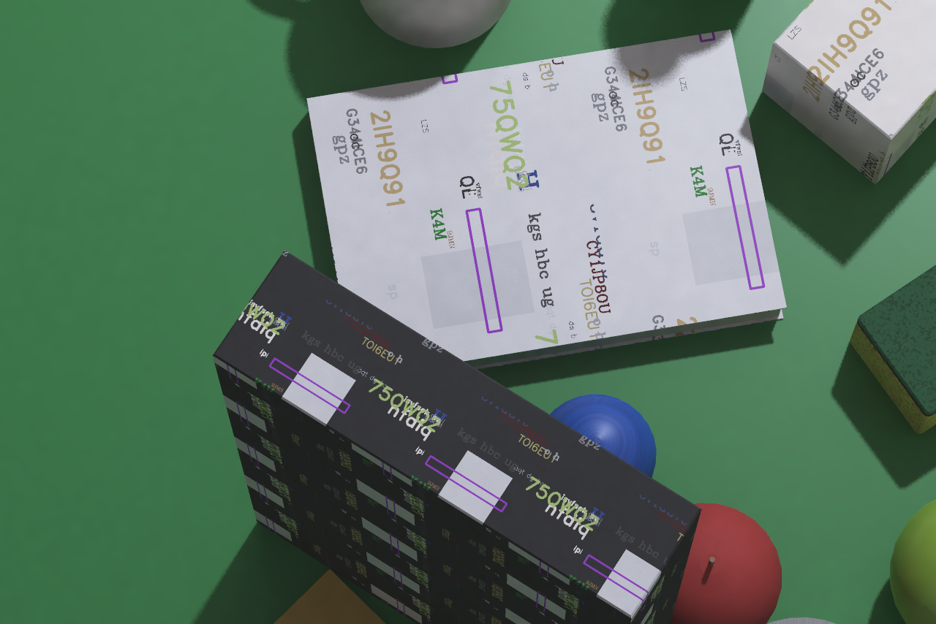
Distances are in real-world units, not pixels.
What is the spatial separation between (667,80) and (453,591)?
314mm

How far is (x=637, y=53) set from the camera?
1.784 meters

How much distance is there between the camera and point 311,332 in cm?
144.8

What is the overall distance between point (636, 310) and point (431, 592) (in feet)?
0.646

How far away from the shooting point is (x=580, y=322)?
1.749 m

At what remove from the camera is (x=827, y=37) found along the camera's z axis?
1733 mm

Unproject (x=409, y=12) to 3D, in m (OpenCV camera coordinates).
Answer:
(-0.028, -0.143, 1.763)

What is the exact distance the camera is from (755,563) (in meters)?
1.679

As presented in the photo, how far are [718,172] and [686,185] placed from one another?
0.017 m

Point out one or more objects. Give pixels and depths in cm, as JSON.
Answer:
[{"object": "book", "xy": [553, 202], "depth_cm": 176.5}]

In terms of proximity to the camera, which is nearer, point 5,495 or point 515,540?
point 515,540

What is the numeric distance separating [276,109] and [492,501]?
1.375 feet

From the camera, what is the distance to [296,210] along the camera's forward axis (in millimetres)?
1785

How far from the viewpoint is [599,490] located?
4.694 ft

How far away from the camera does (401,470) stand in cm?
143.3

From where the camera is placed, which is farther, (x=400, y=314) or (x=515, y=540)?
(x=400, y=314)

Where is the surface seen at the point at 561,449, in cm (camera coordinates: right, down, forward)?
(3.6, 5.3, 143.5)

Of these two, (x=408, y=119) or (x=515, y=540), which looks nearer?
(x=515, y=540)
